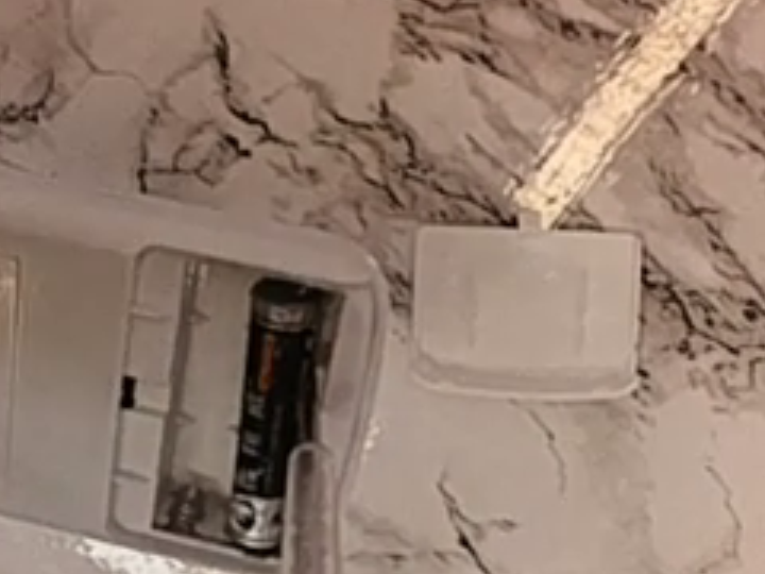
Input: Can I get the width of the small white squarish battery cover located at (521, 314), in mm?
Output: 48 mm
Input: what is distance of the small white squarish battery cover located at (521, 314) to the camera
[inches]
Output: 9.1 in
